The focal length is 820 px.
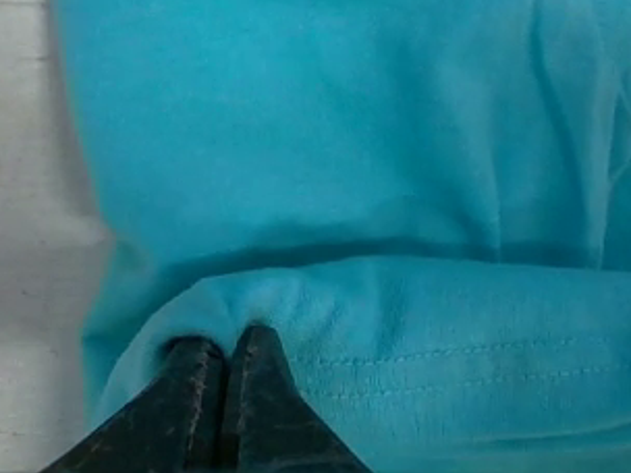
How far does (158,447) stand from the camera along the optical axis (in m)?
0.087

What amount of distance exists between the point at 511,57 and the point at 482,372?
66 mm

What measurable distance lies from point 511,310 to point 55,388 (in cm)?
9.6

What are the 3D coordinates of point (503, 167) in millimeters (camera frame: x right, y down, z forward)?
(41, -15, 181)

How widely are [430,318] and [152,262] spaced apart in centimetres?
5.5

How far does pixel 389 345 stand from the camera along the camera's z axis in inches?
6.13

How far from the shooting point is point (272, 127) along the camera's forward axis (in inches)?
6.38

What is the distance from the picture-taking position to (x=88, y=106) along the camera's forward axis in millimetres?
148

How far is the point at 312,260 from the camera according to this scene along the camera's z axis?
0.558ft

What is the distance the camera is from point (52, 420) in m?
0.174

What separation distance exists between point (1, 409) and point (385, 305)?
84mm

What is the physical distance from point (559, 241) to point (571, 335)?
3.7 centimetres

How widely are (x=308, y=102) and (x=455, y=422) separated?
0.069 metres

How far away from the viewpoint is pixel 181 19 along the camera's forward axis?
0.493 feet

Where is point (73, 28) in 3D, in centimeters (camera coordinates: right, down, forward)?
(-4.3, -3.7, 14.4)

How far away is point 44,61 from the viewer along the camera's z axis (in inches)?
5.83

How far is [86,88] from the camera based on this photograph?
0.147 m

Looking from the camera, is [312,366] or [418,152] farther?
[418,152]

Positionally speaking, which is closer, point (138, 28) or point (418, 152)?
point (138, 28)

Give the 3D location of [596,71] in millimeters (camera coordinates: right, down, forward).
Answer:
(60, -35, 179)

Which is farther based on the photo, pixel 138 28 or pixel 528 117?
pixel 528 117
